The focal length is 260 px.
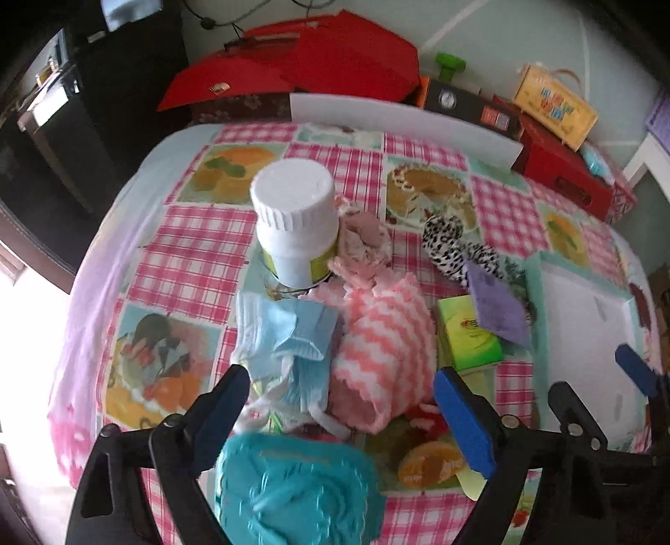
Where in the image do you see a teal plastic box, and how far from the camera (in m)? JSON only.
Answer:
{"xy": [293, 486], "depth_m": 0.089}

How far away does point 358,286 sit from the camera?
0.19m

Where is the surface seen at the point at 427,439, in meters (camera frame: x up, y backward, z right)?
(-0.102, -0.153, 0.062)

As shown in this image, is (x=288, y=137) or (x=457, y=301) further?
(x=288, y=137)

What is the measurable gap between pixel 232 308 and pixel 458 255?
0.20 metres

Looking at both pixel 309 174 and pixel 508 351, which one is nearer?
pixel 309 174

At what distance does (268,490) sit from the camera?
87mm

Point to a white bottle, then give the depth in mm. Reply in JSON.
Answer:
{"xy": [297, 228], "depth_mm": 141}

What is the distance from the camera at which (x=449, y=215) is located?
0.26m

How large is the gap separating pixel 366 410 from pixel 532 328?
199 mm

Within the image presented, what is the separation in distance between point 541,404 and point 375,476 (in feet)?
0.57

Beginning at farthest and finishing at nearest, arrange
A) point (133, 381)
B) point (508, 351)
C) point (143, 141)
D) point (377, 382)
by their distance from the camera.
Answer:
point (143, 141)
point (508, 351)
point (133, 381)
point (377, 382)

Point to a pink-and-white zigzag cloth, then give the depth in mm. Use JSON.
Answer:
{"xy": [384, 336], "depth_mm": 152}

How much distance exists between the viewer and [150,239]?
223 mm

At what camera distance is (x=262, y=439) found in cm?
10.4

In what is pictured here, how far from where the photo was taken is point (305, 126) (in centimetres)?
30.4

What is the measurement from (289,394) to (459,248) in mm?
172

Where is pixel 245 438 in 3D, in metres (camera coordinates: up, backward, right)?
(-0.067, -0.102, -0.044)

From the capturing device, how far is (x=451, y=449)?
0.14 meters

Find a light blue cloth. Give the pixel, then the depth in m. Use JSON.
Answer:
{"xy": [289, 331], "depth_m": 0.134}

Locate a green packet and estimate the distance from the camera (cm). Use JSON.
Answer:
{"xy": [468, 333], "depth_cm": 18.0}

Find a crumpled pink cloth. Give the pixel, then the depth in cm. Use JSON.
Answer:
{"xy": [361, 234], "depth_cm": 19.9}

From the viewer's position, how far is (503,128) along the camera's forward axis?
0.30m
